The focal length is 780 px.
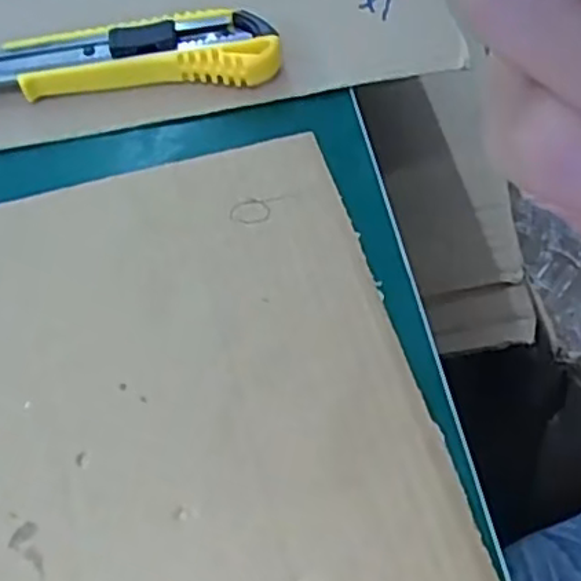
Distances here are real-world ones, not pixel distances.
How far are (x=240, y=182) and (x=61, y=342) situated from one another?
95 millimetres

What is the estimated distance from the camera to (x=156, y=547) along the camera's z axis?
0.840 ft

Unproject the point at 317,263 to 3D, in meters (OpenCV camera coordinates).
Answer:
(0.010, -0.011, 0.305)

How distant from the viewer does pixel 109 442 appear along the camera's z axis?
0.27 metres

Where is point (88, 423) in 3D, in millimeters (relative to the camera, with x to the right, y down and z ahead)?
(-70, 46, 276)

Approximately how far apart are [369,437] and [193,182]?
12.6cm

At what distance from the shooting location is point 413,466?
266mm

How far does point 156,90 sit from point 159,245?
80 millimetres

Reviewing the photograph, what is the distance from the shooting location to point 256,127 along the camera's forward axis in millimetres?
337

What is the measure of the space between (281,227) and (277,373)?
6.2cm

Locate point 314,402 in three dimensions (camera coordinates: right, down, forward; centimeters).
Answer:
(0.8, 3.9, 27.8)

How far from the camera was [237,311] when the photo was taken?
11.66 inches

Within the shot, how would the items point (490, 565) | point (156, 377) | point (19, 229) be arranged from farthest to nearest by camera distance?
point (19, 229) > point (156, 377) > point (490, 565)

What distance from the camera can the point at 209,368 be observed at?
0.936ft

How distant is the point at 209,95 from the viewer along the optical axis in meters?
0.34

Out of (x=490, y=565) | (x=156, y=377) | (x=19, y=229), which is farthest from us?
(x=19, y=229)

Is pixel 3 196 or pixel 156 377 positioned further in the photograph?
pixel 3 196

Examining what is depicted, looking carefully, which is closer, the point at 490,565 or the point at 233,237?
the point at 490,565

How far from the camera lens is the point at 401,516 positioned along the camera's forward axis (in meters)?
0.26

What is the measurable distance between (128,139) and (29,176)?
0.145 ft

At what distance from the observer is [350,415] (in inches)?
10.84

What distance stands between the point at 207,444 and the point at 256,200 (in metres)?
0.10

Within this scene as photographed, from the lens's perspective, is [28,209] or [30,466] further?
[28,209]
